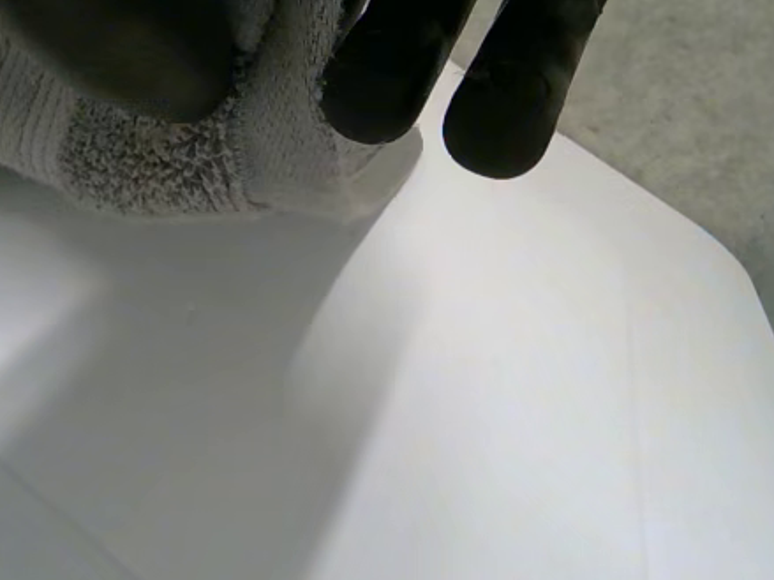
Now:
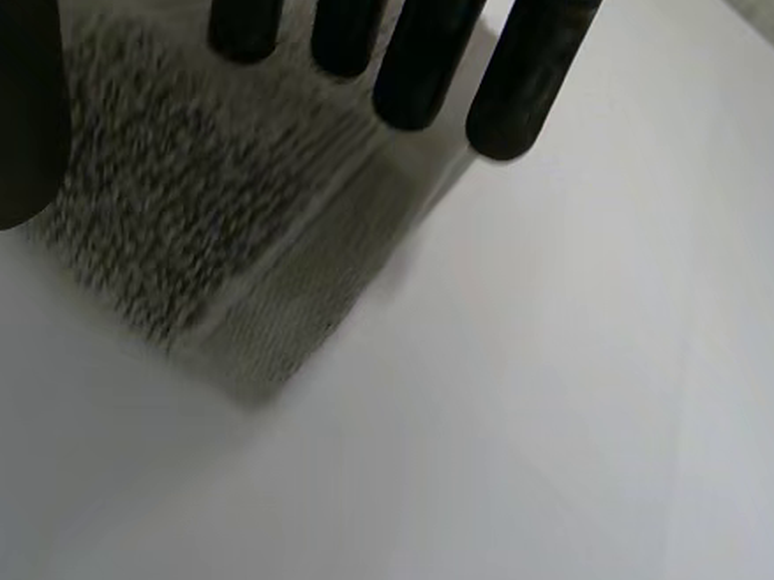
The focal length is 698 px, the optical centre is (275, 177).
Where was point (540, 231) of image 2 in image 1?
[467, 515]
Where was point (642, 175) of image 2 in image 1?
[565, 403]
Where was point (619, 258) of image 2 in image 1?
[556, 521]
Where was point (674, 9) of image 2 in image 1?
[568, 192]
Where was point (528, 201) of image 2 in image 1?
[449, 479]
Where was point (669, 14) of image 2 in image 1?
[564, 200]
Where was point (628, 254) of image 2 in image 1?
[565, 512]
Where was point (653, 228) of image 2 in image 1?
[585, 468]
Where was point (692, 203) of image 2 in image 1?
[620, 421]
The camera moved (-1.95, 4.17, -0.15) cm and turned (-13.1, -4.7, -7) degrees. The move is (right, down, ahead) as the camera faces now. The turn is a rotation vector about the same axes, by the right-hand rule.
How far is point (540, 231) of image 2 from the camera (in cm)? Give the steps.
Match in image 1: (467, 515)
Lens distortion: small
Corrected for the turn = (467, 515) rotated by (13.1, 4.7, 7) degrees = (480, 363)
Shift in y = 363 - 231 = 132 px
Pixels from centre = 363 - 177 = 186 px
Depth = (focal length · move down - pixels from centre · move ahead) / shift = (698 · 4.17 - 186 · (-0.15)) / 132 = (2910.66 - (-27.9)) / 132 = 2938.56 / 132 = 22.3 cm
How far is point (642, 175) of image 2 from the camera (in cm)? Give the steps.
Match in image 1: (565, 403)
Lens distortion: small
Corrected for the turn = (565, 403) rotated by (13.1, 4.7, 7) degrees = (597, 277)
Shift in y = 277 - 175 = 102 px
Pixels from centre = 277 - 177 = 100 px
Depth = (focal length · move down - pixels from centre · move ahead) / shift = (698 · 4.17 - 100 · (-0.15)) / 102 = (2910.66 - (-15)) / 102 = 2925.66 / 102 = 28.7 cm
